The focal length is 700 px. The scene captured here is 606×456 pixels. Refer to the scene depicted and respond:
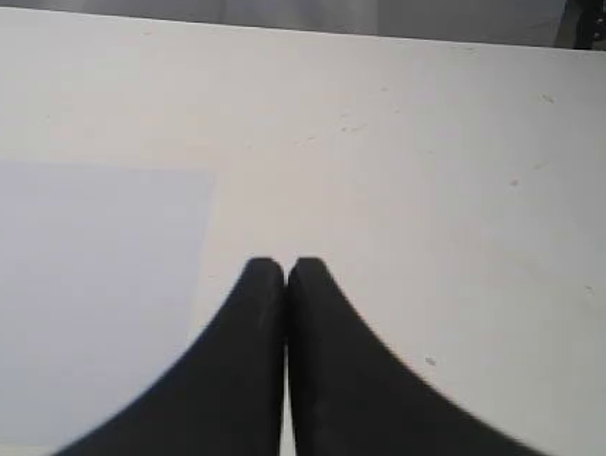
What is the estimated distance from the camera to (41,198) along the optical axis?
0.428 m

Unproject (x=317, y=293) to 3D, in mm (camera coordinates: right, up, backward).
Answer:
(2, -9, -103)

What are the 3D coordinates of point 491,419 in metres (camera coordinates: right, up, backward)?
(0.086, -0.087, -0.338)

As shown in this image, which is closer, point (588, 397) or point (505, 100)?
point (588, 397)

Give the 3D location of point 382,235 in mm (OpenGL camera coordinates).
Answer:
(48, -4, -432)

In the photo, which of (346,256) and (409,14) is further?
(409,14)

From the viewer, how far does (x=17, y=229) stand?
0.405 m

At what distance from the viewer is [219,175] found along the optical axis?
1.524 feet

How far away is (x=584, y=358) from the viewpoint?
37.3 centimetres

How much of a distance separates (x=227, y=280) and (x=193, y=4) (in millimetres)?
503

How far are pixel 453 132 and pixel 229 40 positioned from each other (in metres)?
0.229

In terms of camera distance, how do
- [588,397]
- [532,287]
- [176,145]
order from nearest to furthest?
[588,397] → [532,287] → [176,145]

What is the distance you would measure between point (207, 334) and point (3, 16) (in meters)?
0.634

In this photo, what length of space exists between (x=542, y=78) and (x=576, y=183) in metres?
0.164

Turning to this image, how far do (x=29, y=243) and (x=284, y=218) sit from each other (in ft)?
0.493

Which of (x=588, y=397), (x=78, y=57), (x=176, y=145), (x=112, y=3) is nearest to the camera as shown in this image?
(x=588, y=397)

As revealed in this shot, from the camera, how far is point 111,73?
56.2 cm

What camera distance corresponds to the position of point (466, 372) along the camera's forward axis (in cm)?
35.8

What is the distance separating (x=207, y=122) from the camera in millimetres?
515

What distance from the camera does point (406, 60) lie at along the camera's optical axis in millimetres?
631

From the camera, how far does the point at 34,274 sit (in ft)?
1.241

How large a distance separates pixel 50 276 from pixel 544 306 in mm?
270

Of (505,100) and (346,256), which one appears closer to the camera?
(346,256)
